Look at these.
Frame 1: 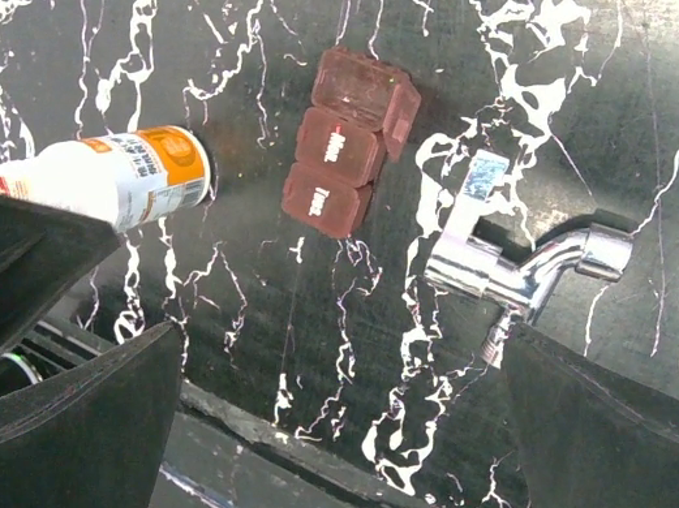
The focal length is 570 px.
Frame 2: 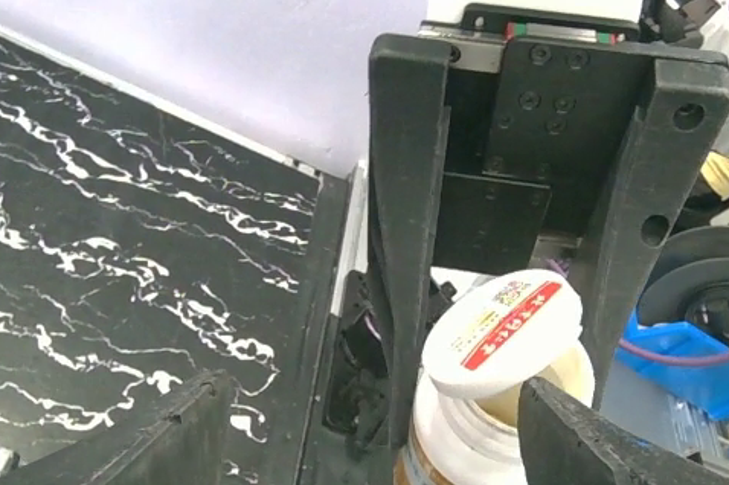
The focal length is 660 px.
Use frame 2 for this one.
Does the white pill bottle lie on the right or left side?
Right
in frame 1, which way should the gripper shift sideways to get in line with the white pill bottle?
Left
